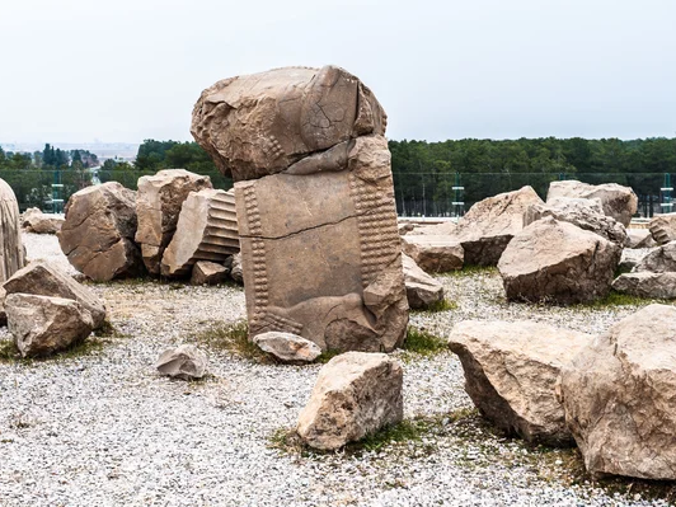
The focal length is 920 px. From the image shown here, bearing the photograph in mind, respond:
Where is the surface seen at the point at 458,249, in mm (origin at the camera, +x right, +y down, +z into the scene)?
(1754, -56, 13427)

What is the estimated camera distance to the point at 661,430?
4413 millimetres

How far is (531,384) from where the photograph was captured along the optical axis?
537cm

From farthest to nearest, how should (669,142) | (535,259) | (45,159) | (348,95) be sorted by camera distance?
(45,159) > (669,142) > (535,259) > (348,95)

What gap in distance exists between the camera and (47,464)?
517 centimetres

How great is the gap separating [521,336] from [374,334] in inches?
104

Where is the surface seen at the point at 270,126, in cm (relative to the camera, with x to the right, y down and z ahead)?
(-61, -114, 823)

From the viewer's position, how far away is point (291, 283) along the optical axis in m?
8.22

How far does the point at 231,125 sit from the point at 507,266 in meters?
3.92

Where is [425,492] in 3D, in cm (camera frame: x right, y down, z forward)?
(44, 122, 469)

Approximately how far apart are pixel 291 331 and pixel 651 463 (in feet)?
14.1

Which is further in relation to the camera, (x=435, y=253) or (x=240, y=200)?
(x=435, y=253)

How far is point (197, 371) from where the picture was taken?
7083 millimetres

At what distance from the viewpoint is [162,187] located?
12.3 m

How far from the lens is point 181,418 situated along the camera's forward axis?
6.09 m

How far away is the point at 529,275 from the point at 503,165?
569 inches

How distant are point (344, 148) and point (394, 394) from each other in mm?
3108

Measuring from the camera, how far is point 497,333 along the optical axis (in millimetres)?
5671

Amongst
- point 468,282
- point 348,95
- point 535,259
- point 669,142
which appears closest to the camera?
point 348,95

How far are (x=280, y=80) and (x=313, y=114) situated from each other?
56 cm

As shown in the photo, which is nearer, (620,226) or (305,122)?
(305,122)

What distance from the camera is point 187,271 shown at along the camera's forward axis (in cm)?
1220

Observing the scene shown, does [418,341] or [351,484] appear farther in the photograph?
[418,341]
